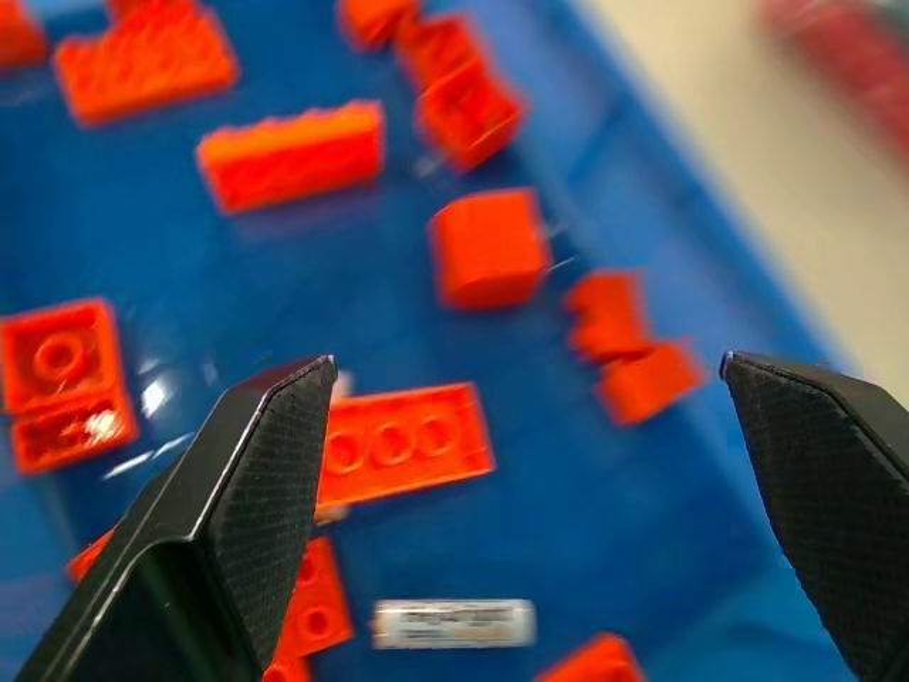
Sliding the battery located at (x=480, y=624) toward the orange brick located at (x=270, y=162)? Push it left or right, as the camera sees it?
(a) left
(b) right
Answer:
(a) left
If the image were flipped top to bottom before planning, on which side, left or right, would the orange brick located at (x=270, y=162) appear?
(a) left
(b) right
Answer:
(a) left
